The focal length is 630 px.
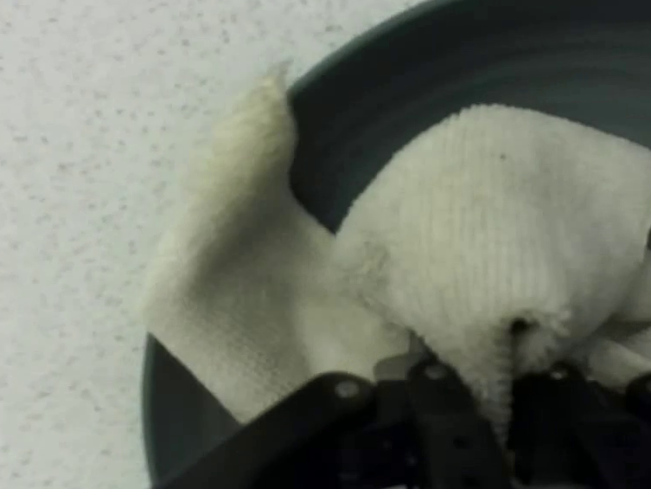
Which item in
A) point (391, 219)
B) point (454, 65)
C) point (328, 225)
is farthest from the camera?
point (328, 225)

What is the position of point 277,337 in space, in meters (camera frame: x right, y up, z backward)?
(-0.014, -0.027, -0.183)

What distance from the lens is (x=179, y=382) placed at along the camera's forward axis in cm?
18.8

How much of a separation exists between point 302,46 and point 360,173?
4.2 cm

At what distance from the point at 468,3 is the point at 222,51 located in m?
0.077

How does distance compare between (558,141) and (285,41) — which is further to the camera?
(285,41)

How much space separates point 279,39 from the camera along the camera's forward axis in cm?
19.4

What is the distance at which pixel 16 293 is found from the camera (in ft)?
0.706

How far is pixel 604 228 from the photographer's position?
153 mm

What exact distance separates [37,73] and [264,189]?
8.2 cm

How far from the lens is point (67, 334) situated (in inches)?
8.54

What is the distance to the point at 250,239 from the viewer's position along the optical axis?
0.185 meters

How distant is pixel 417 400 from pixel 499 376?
27 millimetres

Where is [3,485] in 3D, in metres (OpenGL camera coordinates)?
(-0.117, -0.087, -0.230)

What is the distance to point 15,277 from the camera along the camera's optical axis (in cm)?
21.4

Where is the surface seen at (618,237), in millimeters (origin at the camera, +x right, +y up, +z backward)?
(71, 2, -153)

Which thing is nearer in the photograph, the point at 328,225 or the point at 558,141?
the point at 558,141

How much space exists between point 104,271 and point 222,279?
5.3 centimetres

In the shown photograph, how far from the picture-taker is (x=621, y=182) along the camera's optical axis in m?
0.160

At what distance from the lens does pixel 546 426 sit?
11.0cm

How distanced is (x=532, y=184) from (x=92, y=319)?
149 mm

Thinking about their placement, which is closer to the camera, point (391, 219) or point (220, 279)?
point (391, 219)

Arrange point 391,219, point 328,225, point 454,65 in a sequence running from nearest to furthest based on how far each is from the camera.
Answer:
point 391,219 → point 454,65 → point 328,225
